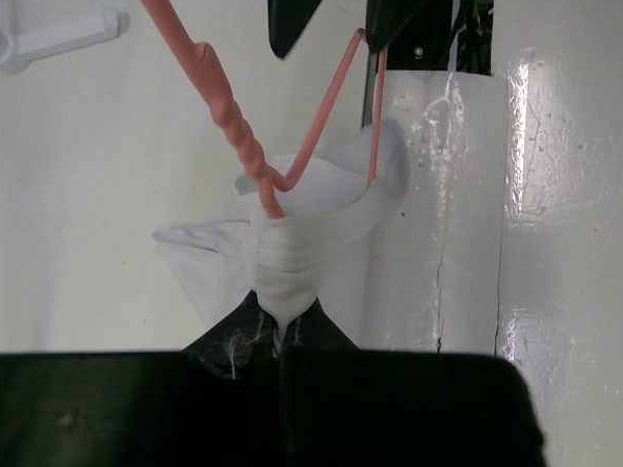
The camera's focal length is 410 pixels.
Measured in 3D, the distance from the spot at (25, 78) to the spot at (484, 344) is 27.7 inches.
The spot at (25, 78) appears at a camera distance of 23.0 inches.
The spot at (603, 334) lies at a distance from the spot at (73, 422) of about 19.6 inches.
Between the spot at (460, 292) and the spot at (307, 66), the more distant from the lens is the spot at (307, 66).
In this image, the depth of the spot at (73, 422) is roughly 1.2 inches.
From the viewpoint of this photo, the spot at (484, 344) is 16.7 inches away.
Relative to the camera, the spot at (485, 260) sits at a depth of 17.2 inches.
